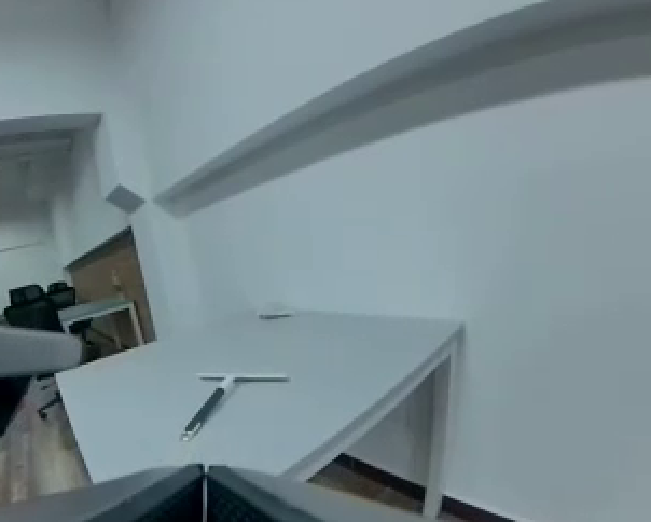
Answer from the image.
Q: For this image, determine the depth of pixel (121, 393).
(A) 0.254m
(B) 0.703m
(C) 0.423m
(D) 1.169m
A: B
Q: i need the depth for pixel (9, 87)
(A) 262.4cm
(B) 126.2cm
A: B
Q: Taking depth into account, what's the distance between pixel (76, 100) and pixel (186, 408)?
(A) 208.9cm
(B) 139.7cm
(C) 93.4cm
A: A
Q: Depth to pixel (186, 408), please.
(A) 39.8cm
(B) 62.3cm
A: B
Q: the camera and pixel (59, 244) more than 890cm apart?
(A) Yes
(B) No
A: B
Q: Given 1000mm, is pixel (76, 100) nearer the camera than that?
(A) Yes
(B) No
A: B
